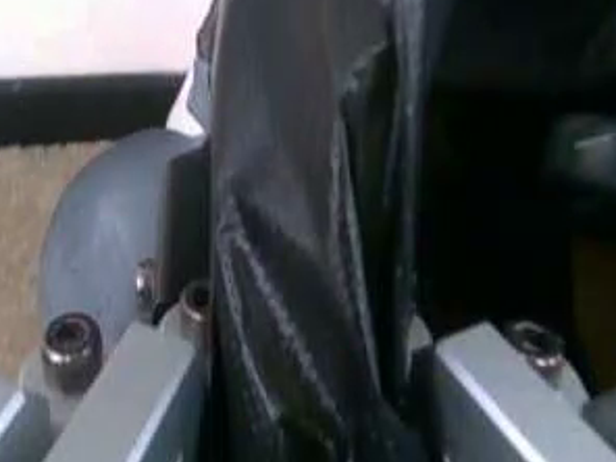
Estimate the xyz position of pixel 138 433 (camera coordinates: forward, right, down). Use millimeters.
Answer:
(76, -19, 17)

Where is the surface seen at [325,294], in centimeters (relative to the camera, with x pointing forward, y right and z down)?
(8.5, 0.2, 0.6)

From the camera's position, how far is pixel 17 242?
47.1 centimetres

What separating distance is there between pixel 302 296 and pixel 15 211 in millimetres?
453

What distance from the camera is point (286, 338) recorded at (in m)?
0.09

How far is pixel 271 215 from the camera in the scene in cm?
8.8

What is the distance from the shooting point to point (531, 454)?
0.08 meters

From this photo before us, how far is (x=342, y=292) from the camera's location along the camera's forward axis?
0.279 ft

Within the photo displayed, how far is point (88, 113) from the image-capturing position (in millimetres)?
516

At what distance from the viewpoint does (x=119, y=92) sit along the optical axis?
0.52m

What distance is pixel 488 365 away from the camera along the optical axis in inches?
3.53

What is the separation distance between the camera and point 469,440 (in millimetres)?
87

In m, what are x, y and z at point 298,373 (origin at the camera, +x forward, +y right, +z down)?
(0.086, -0.002, 0.013)

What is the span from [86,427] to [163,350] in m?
0.01
